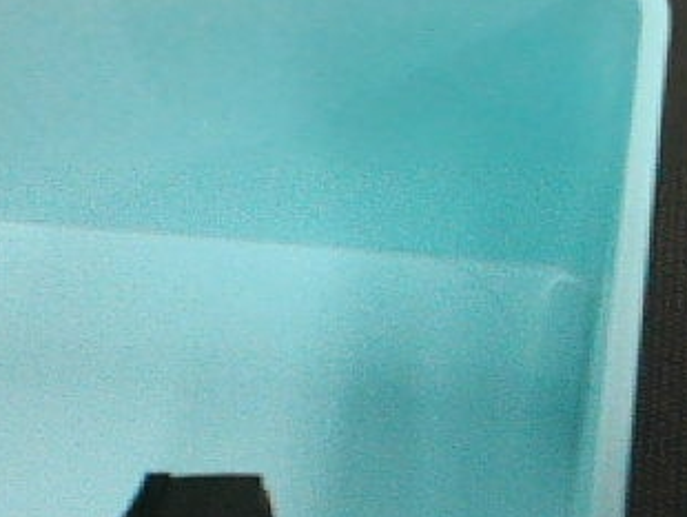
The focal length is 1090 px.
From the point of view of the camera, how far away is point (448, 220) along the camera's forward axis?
24.4 cm

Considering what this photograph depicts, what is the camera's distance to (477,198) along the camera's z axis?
0.767 ft

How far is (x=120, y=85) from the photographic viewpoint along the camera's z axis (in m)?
0.22

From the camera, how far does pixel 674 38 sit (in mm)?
269

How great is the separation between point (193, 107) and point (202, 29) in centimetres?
2.6

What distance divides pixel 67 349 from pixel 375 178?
0.09 metres

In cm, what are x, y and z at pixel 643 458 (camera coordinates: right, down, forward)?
(6.3, 4.2, 22.8)

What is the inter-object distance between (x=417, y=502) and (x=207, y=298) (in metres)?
0.07

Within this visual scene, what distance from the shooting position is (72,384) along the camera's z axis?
0.875 feet

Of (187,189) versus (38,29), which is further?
(187,189)

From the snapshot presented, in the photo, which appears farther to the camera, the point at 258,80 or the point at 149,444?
the point at 149,444

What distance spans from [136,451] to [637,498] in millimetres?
112

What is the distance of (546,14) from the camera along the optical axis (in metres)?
0.18

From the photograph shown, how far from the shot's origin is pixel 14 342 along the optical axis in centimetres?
27.4

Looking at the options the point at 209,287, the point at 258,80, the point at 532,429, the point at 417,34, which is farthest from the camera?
the point at 209,287

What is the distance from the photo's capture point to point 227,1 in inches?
7.64

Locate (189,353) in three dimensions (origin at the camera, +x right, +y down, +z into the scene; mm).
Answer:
(-35, 22, 263)

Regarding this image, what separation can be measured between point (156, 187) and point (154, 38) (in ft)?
0.18

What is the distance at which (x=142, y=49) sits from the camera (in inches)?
8.33

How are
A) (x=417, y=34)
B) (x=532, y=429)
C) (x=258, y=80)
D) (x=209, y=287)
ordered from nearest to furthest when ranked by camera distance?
(x=417, y=34) → (x=258, y=80) → (x=532, y=429) → (x=209, y=287)

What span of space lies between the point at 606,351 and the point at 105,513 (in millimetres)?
140

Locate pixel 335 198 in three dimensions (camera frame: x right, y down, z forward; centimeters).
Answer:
(-0.2, -1.3, 24.6)

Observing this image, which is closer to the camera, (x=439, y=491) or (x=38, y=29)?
(x=38, y=29)
